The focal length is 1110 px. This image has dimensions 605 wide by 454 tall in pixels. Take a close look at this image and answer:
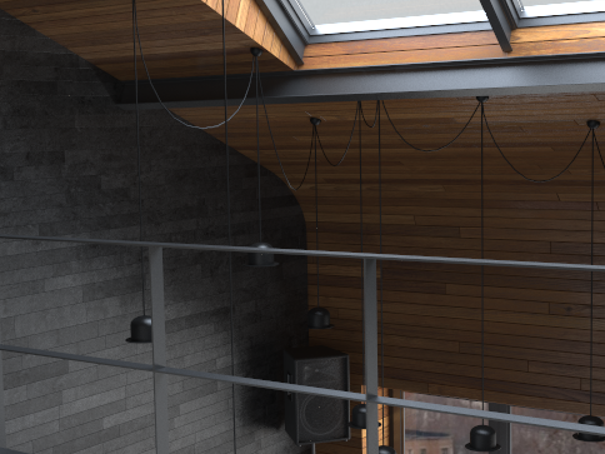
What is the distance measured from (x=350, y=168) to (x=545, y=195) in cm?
143

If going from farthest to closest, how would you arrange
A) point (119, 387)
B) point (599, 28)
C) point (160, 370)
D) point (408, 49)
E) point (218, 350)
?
point (218, 350) → point (119, 387) → point (408, 49) → point (599, 28) → point (160, 370)

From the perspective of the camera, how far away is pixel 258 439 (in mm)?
8738

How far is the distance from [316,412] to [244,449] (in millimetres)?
785

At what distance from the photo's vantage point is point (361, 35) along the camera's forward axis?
6.37 meters

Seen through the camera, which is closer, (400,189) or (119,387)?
(119,387)

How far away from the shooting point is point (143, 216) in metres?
7.52

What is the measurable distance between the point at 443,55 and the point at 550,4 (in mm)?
625

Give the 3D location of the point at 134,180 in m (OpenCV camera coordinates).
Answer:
(-1.13, -0.31, 7.44)

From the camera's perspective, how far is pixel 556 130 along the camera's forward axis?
22.1 feet

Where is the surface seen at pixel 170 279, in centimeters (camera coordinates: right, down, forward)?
(-93, 37, 779)

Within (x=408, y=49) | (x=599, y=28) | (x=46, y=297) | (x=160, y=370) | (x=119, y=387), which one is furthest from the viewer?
(x=119, y=387)

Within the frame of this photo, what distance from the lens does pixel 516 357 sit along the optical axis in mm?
8294

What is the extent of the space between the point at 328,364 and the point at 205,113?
2.27 metres

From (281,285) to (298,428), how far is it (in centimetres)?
116

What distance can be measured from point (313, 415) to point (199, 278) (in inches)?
58.4

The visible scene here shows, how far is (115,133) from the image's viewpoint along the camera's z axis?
7273 millimetres

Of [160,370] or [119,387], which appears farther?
[119,387]

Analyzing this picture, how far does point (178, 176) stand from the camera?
7822 mm

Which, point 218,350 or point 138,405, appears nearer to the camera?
point 138,405

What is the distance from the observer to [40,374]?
6.77 meters

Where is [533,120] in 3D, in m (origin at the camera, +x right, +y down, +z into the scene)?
(1.36, -0.63, 6.64)

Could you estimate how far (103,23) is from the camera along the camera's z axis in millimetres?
6362
